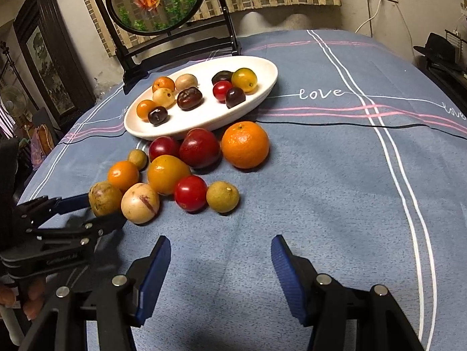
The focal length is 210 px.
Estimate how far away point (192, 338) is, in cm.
11.1
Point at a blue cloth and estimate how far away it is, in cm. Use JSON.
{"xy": [395, 208], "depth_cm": 12.4}
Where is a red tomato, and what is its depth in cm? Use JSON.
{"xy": [190, 190], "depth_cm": 17.1}
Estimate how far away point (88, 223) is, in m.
0.152
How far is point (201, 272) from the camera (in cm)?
14.3
